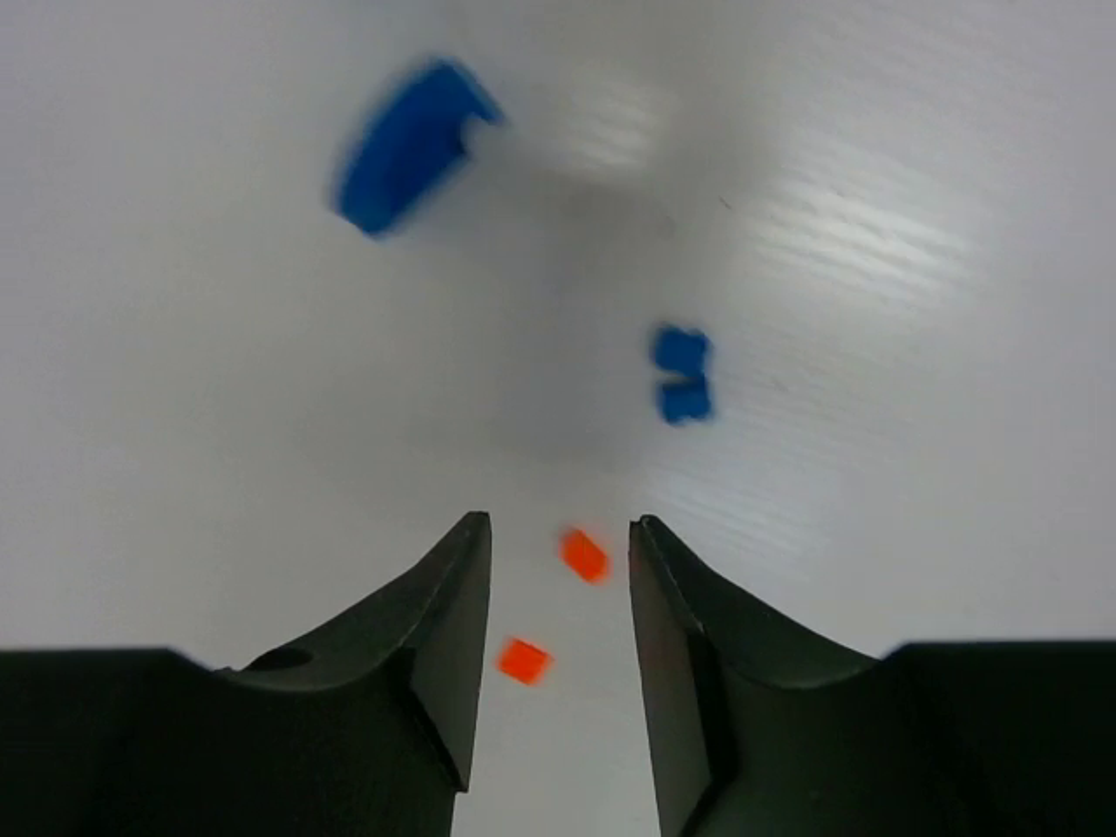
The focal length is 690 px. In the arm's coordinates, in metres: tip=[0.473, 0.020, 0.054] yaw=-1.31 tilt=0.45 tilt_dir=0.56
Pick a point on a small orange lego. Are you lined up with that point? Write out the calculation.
Small orange lego: at (525, 661)
Where the gripper would land: (592, 400)
Offset right in the image: about -0.025 m
Offset up in the image: about -0.109 m
Image right, in the arm's axes = (cos(yaw), sin(yaw)) = (cos(-1.31), sin(-1.31)) = (0.258, -0.966)
Image up, in the arm's axes = (-sin(yaw), cos(yaw)) = (0.966, 0.258)
Move = offset right * image right + offset up * image up = -0.025 * (0.258, -0.966) + (-0.109) * (0.966, 0.258) = (-0.112, -0.004) m
Goal = tip + move = (0.473, 0.020) + (-0.112, -0.004) = (0.361, 0.016) m
Distance to move = sqrt((-0.112)^2 + (-0.004)^2) = 0.112 m
Lined up (within 0.02 m)? 0.112 >= 0.02, so no
